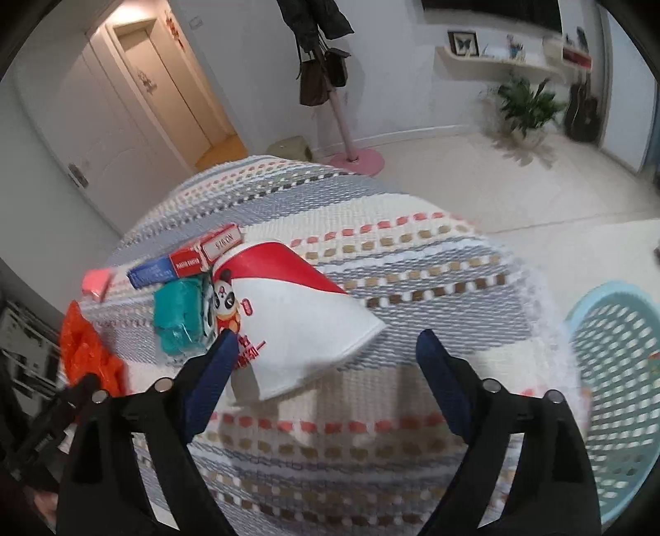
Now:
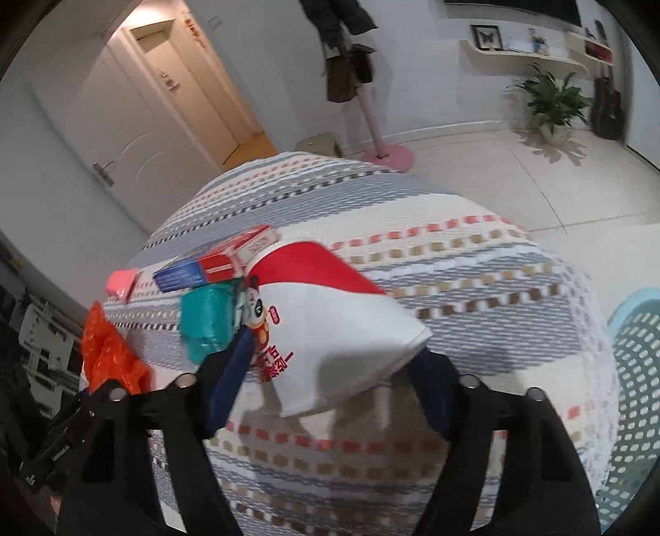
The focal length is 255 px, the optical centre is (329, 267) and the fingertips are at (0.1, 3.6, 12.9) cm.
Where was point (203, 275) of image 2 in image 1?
[173, 270]
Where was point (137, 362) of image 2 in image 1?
[113, 356]
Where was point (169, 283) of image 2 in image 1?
[142, 279]
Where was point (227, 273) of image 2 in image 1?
[196, 267]
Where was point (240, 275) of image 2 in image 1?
[207, 269]
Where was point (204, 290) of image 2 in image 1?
[175, 285]
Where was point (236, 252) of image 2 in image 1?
[203, 247]
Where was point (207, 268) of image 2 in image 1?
[177, 263]
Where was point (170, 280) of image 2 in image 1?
[142, 276]
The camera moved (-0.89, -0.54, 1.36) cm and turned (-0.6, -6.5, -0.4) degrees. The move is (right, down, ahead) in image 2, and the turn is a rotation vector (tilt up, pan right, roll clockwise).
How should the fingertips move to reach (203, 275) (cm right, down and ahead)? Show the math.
Match in image 1: (173, 270)
Lens distortion: too large to triangulate
Depth ≈ 14.4 cm
Right of the camera ≈ -7.8 cm
Down from the camera ≈ 0.5 cm
From the fingertips = (right, down, depth) - fingertips = (-7.8, 0.5, 14.4) - (0.1, 3.6, 12.9) = (-7.9, -3.1, 1.5) cm
If I closed now, would that point be between the fingertips? no
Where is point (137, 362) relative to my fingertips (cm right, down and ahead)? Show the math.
Match in image 1: (113, 356)
Lens distortion: too large to triangulate
Depth ≈ 17.8 cm
Right of the camera ≈ -18.2 cm
Down from the camera ≈ 9.0 cm
From the fingertips = (right, down, depth) - fingertips = (-18.2, 9.0, 17.8) - (0.1, 3.6, 12.9) = (-18.3, 5.4, 4.9) cm
If I closed now, would that point be between the fingertips? no
